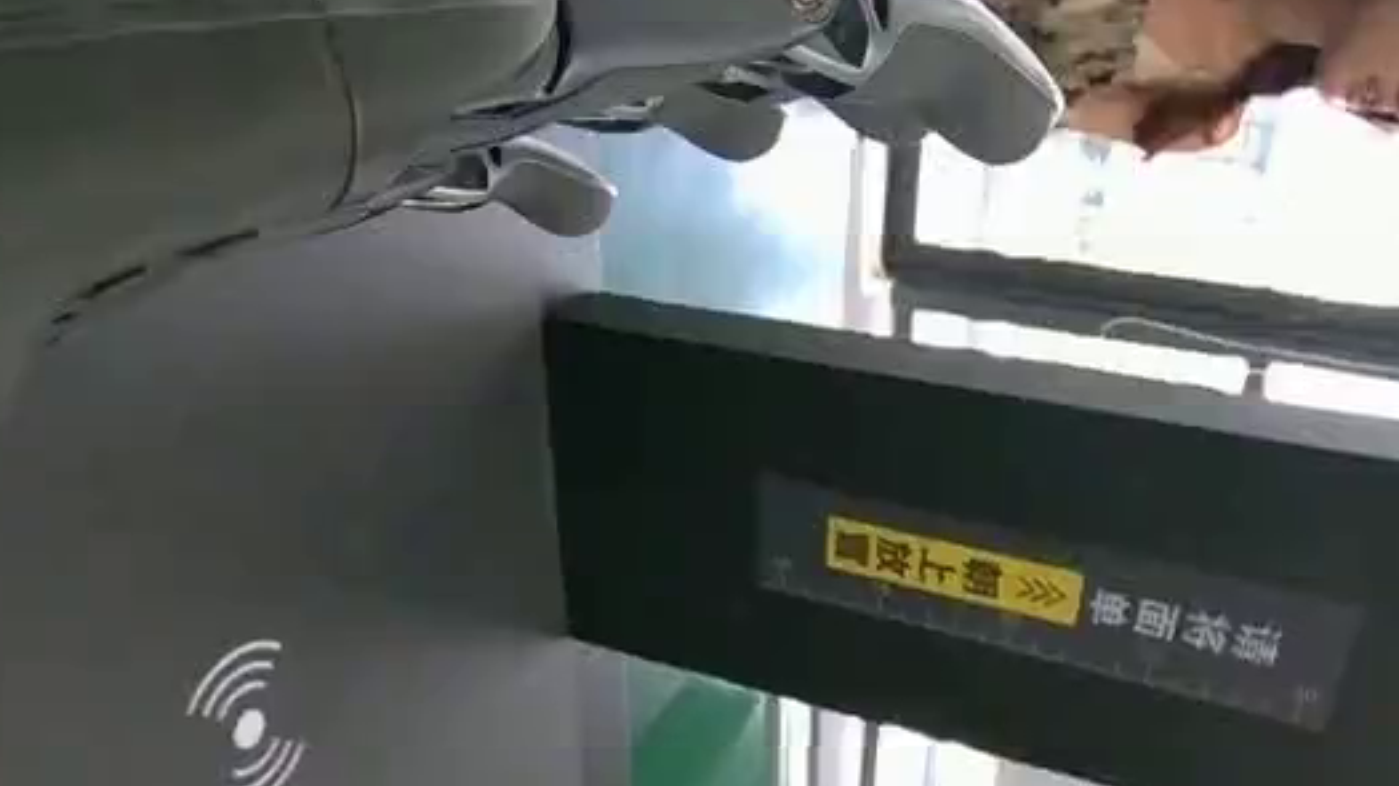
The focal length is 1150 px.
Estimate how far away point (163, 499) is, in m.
0.28
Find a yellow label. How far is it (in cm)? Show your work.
Position in the image: (886, 555)
Endpoints: (828, 541), (1079, 600)
Apparent size = sqrt((1079 - 828)**2 + (600 - 541)**2) = 258 px
Physical size ~ 8.9 cm
Distance = focal length * physical size / apparent size = 1150 * 8.9 / 258 = 39.7 cm
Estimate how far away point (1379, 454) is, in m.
0.32
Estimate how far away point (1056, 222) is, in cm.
226.8
